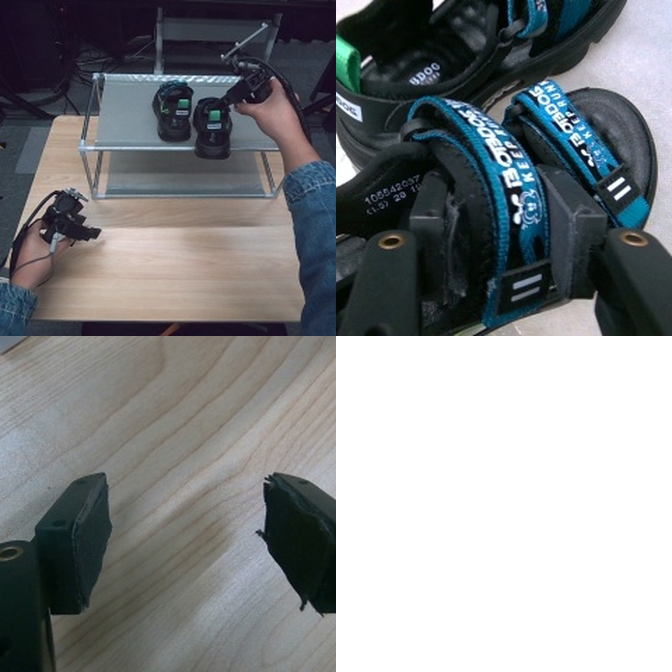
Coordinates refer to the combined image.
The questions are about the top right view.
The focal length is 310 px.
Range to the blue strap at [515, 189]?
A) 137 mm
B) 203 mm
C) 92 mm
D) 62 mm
C)

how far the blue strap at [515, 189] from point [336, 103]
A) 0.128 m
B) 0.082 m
B)

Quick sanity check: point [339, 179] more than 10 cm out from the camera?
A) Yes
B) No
A)

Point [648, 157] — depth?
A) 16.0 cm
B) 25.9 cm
A)

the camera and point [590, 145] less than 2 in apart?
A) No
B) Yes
A)

